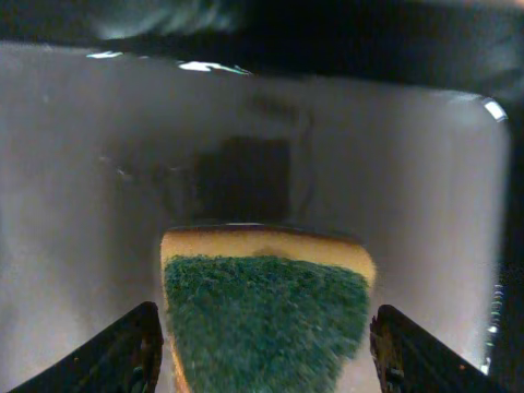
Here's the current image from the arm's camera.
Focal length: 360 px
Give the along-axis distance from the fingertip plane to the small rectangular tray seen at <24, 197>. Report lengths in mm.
about 21 millimeters
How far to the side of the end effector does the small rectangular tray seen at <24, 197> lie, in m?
left: 0.070 meters
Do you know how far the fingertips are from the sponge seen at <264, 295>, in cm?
about 1.5 centimeters
